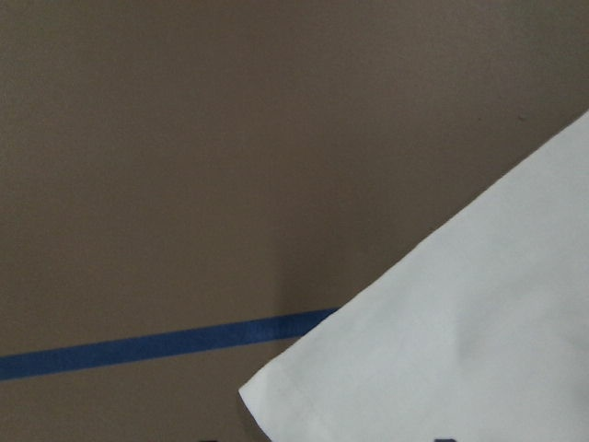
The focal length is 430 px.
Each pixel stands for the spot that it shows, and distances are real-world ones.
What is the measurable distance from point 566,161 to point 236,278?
163 millimetres

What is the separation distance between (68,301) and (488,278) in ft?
0.61

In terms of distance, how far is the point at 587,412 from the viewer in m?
0.19

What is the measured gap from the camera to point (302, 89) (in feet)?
0.65

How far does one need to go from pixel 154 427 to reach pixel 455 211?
0.533 ft

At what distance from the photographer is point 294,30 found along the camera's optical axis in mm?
202

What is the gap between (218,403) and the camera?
0.601 ft

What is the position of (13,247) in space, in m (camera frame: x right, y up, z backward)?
(-0.123, -0.010, -0.187)

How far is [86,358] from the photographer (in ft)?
0.60

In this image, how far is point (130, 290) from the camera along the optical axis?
18.7cm

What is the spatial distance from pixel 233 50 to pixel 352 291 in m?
0.12

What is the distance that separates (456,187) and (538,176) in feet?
0.13

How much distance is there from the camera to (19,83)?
19.4 cm

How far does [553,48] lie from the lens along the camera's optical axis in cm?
20.7

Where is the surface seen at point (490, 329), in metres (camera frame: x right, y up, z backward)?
(0.087, -0.047, -0.191)

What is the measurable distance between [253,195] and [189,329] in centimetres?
6.5

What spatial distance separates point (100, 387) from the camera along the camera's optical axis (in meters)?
0.18

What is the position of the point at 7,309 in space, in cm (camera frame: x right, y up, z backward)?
(-12.4, -3.7, -18.4)
